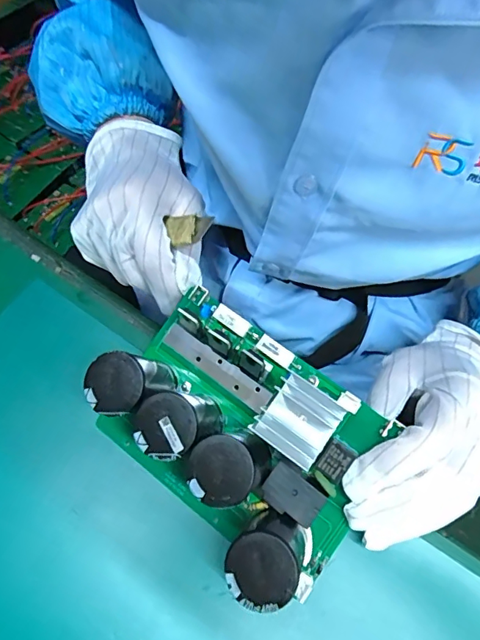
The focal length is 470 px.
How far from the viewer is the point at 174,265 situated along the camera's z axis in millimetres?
293

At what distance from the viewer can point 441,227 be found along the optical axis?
25.3 centimetres

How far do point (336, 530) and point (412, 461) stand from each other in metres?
0.059

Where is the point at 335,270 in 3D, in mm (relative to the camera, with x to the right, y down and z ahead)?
(62, -32, 300)

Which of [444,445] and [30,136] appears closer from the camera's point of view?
[444,445]

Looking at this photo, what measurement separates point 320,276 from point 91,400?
0.162 m

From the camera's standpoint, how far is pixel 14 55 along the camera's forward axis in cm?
95.4

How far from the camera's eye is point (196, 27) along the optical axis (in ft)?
0.755

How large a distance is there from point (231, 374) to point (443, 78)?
185 millimetres

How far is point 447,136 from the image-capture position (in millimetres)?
210

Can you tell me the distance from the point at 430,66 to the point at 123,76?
8.68 inches

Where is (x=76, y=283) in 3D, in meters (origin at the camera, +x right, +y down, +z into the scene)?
(-0.124, -0.027, 0.352)

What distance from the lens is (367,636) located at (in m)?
0.259

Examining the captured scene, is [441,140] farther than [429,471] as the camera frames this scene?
No

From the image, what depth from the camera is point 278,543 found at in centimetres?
21.3

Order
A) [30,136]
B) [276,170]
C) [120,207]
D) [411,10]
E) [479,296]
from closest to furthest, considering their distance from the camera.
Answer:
[411,10], [276,170], [120,207], [479,296], [30,136]

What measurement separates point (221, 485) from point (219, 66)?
0.208m

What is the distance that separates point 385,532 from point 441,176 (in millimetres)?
183

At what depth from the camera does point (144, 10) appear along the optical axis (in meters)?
0.251

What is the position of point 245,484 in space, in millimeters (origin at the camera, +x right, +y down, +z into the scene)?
(2, 77, 219)

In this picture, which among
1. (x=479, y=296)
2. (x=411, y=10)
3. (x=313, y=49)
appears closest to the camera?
(x=411, y=10)

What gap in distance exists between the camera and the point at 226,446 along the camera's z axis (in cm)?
22.5

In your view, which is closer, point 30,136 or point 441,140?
point 441,140
